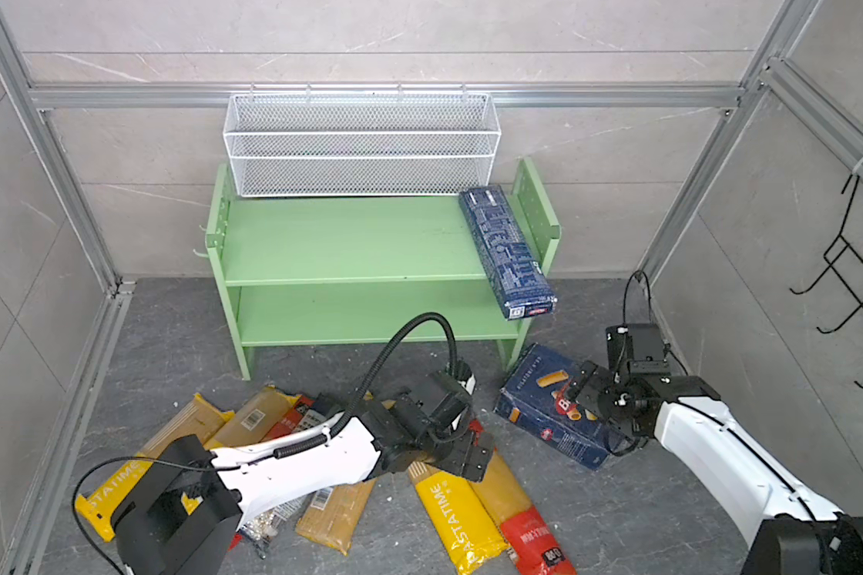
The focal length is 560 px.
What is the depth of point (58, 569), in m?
0.848
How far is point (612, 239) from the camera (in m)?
1.191
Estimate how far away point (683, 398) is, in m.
0.602
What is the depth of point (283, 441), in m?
0.545
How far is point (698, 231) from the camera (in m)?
1.100
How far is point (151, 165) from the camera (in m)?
1.050
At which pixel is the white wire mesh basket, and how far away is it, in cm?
(268, 155), 101.9 cm
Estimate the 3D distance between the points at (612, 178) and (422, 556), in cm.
78.3
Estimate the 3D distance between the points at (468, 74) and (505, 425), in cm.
60.0
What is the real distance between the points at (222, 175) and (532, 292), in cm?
50.1
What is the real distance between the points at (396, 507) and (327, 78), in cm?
70.9
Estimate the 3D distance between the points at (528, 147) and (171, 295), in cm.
77.5
